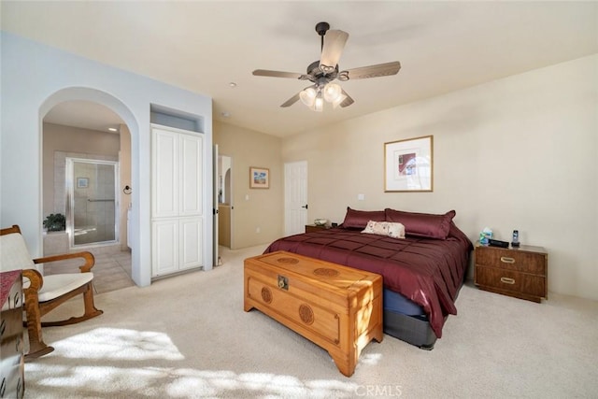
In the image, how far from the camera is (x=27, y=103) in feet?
7.53

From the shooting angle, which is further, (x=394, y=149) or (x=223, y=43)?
(x=394, y=149)

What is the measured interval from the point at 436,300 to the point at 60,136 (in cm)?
701

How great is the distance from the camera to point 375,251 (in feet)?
7.61

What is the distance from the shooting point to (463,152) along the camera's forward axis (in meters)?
3.31

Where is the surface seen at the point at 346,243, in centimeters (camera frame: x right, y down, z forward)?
(56, 52, 266)

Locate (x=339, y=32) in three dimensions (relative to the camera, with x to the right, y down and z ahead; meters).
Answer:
(0.29, -1.18, 1.58)

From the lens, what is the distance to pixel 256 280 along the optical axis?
2227 mm

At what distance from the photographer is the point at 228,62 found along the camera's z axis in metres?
2.65

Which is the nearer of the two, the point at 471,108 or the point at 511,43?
the point at 511,43

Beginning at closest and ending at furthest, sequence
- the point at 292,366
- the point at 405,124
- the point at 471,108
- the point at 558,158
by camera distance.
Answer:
the point at 292,366, the point at 558,158, the point at 471,108, the point at 405,124

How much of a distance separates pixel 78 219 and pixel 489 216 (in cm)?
767

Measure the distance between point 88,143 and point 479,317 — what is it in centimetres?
741

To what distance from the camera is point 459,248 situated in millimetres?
2771

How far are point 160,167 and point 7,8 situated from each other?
1.79 meters

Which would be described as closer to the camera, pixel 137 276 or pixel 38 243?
pixel 38 243

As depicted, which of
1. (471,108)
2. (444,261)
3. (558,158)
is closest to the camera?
(444,261)

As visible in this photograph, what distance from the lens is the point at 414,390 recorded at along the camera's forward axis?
142 cm

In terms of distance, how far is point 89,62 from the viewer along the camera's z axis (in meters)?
2.60

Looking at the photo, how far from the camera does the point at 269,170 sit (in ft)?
19.1

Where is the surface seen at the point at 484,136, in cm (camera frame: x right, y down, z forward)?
(261, -88, 315)

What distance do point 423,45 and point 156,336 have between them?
3.79 meters

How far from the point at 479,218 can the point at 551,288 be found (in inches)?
42.5
